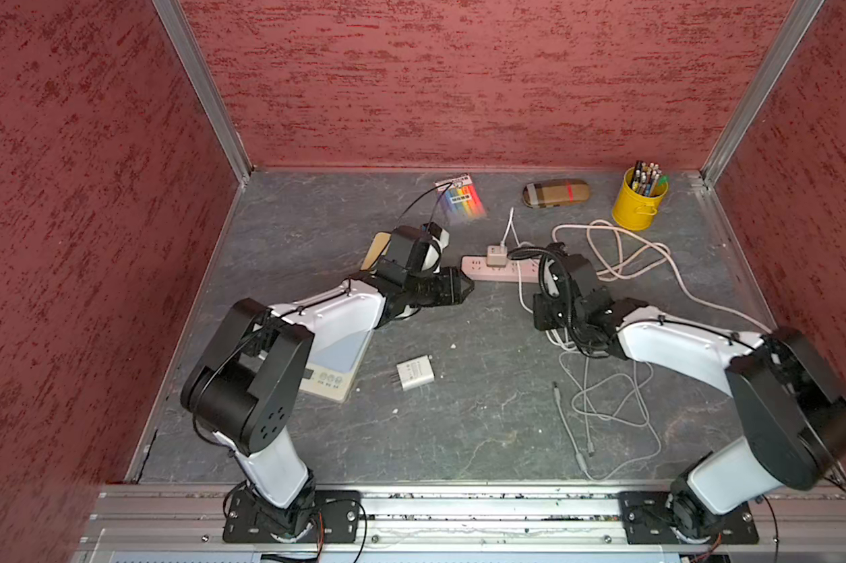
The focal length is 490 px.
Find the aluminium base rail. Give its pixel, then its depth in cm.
(152, 555), 99.6 cm
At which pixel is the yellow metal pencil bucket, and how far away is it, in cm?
(633, 210), 107.0 cm
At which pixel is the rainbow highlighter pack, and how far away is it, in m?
(462, 204), 1.155 m
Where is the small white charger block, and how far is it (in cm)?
(416, 372), 88.2 cm
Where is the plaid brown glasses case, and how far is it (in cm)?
(535, 194), 114.8 cm
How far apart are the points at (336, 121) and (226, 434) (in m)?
0.812
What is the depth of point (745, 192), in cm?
113.9
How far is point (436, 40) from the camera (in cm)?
98.2
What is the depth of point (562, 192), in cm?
115.5
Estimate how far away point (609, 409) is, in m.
0.866
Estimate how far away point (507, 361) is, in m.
0.921
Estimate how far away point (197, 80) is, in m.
1.031
